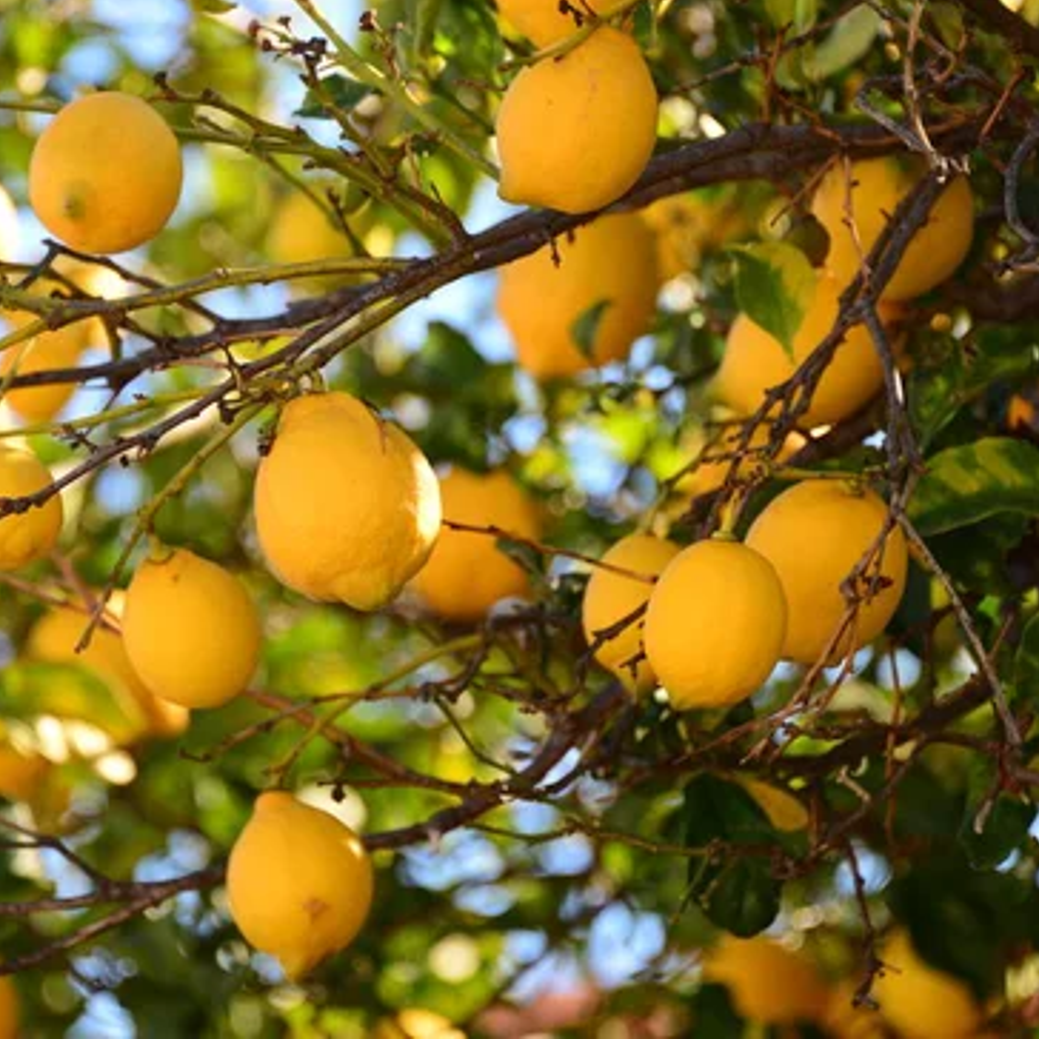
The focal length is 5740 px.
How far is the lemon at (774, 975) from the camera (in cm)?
303.1
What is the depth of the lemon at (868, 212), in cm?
260.3
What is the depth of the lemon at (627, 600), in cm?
247.6
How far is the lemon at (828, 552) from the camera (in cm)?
242.6
